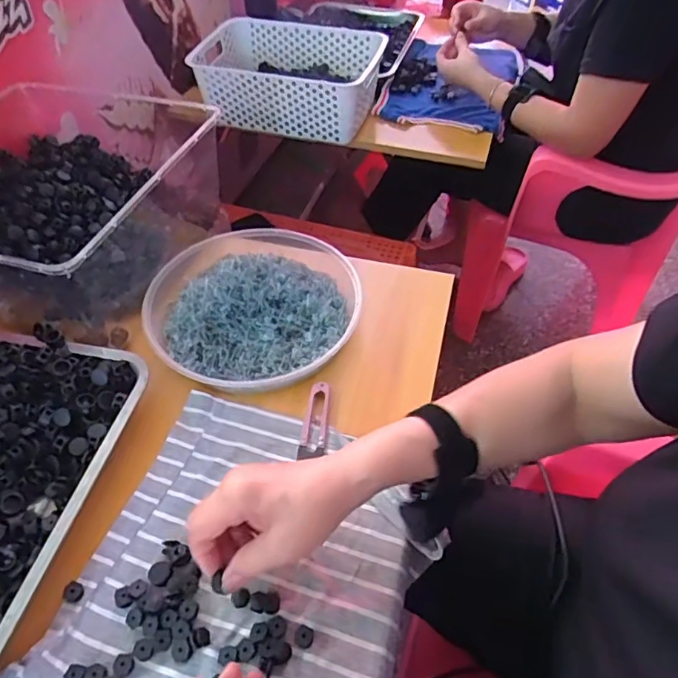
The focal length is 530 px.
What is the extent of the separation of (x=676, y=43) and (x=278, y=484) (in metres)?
0.81

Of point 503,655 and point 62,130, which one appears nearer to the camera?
point 503,655

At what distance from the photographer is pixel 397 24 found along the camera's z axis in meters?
1.21

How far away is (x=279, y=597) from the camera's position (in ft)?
1.32

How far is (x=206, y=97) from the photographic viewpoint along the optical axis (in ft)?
2.98

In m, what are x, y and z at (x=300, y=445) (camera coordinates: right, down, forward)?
(-0.035, 0.098, 0.488)

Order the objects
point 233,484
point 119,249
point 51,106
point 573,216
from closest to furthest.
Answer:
point 233,484 → point 119,249 → point 51,106 → point 573,216

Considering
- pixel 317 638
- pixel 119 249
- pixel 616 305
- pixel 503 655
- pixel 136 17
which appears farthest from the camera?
pixel 616 305

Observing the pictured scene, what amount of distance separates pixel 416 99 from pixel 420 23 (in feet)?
1.06

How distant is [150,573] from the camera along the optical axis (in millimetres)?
411

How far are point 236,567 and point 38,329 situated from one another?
1.085 ft

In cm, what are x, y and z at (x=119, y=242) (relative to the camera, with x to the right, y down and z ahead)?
(-25.4, -11.2, 61.3)

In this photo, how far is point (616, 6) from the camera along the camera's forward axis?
700 millimetres

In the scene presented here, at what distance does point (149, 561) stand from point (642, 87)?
0.86 m

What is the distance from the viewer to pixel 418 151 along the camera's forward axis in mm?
899

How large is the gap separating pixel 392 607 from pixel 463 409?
159 millimetres

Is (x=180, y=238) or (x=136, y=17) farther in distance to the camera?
(x=136, y=17)

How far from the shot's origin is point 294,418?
0.51 metres

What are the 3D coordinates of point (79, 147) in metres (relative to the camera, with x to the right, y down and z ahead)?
(-0.335, -0.247, 0.685)

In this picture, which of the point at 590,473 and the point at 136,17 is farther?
the point at 136,17

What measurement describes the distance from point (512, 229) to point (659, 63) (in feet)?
1.15

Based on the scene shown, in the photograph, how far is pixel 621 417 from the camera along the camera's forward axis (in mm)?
370

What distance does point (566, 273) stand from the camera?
1.41m
